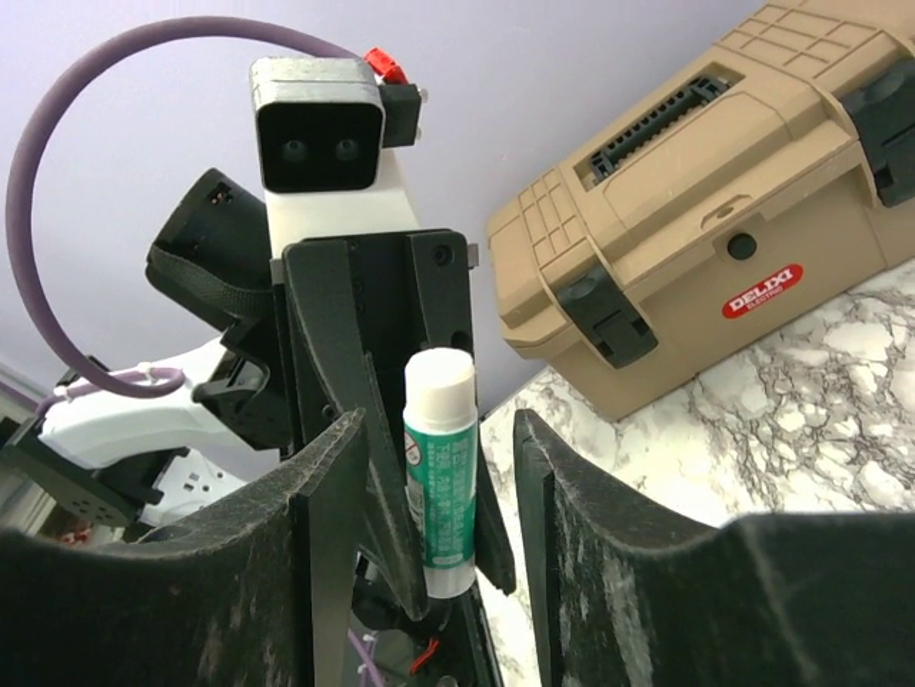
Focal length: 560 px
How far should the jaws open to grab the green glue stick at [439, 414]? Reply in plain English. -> 1.8 cm wide.
